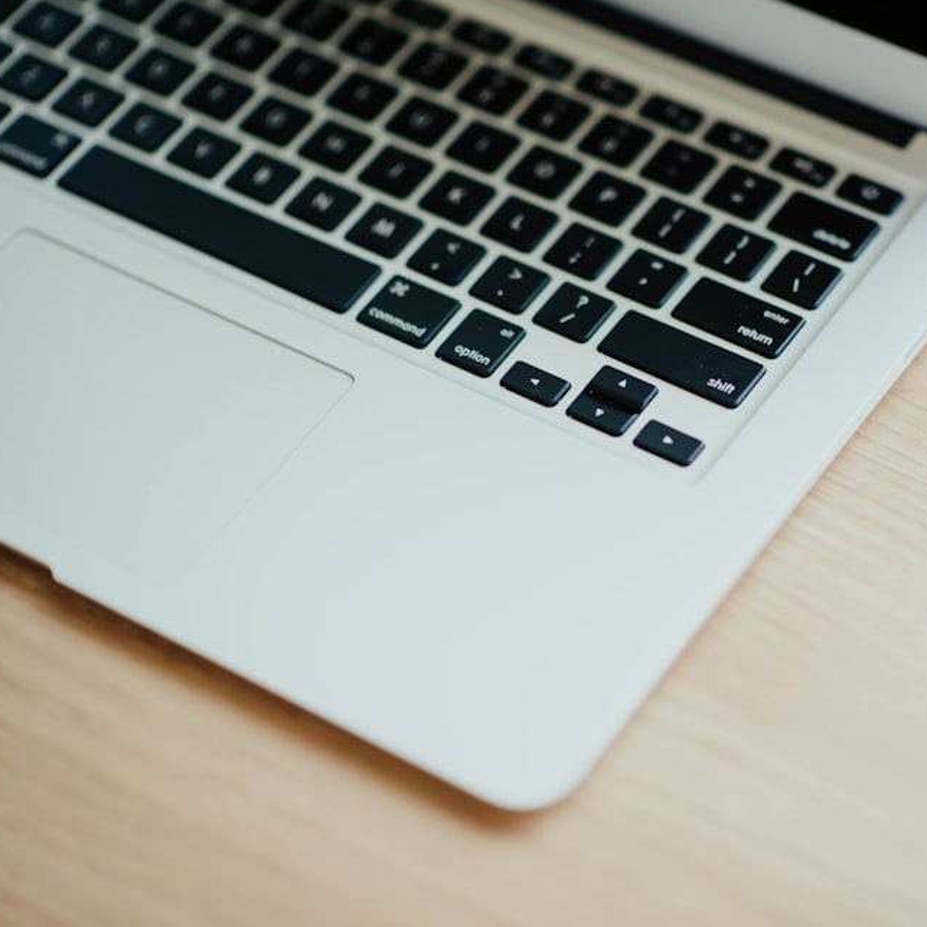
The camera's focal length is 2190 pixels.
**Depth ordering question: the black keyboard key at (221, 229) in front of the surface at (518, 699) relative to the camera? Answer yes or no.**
No

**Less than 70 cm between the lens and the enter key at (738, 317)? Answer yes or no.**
Yes

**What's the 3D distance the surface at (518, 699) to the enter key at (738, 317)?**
Roughly 116 mm in a straight line.

